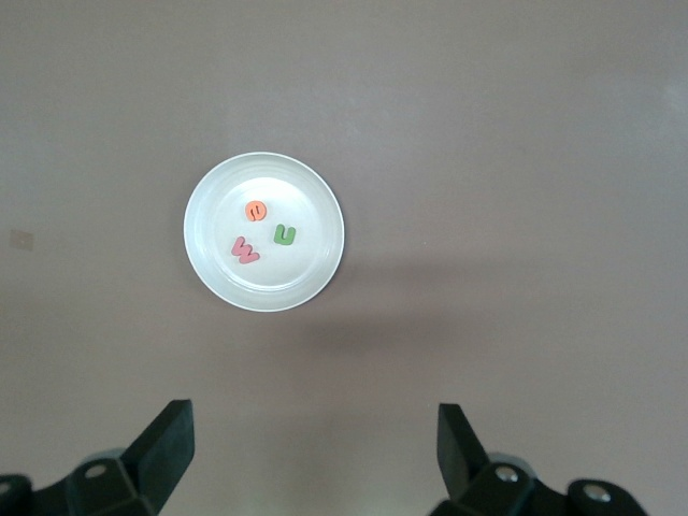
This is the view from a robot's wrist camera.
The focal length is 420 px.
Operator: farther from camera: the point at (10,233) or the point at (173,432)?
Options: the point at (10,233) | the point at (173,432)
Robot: the point at (10,233)
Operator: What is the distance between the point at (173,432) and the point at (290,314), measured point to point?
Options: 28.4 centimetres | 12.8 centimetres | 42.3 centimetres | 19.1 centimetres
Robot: 42.3 centimetres
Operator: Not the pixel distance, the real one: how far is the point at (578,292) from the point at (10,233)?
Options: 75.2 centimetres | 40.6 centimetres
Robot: 75.2 centimetres
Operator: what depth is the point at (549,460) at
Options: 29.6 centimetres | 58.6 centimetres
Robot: 58.6 centimetres
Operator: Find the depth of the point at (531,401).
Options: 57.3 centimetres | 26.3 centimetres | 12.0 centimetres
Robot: 57.3 centimetres
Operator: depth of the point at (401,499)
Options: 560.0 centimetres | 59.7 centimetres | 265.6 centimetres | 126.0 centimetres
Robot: 59.7 centimetres
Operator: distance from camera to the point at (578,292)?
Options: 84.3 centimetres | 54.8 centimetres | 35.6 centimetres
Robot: 54.8 centimetres
